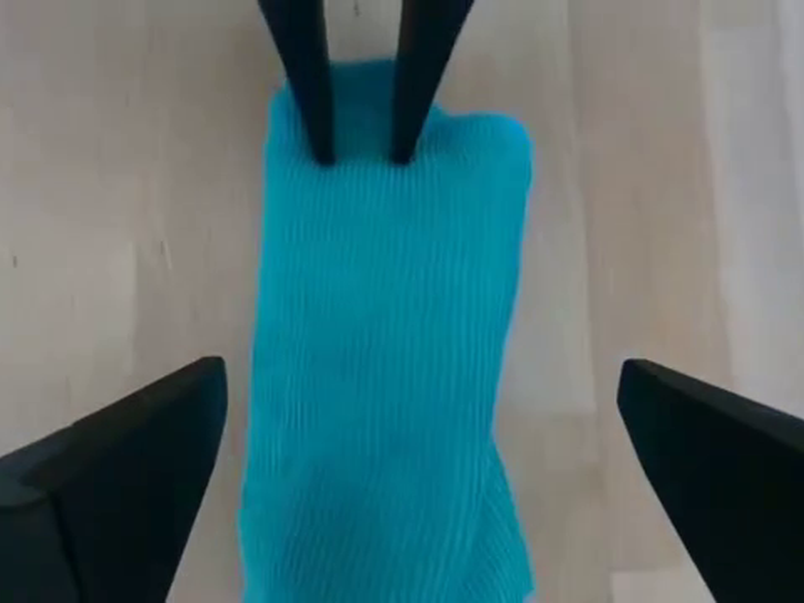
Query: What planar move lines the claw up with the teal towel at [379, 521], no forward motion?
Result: Left: 0.2 in; down: 2.1 in.
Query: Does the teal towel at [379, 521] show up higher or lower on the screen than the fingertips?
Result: Lower.
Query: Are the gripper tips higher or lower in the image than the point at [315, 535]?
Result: Higher.
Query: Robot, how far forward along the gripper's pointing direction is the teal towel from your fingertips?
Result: 0.9 in.
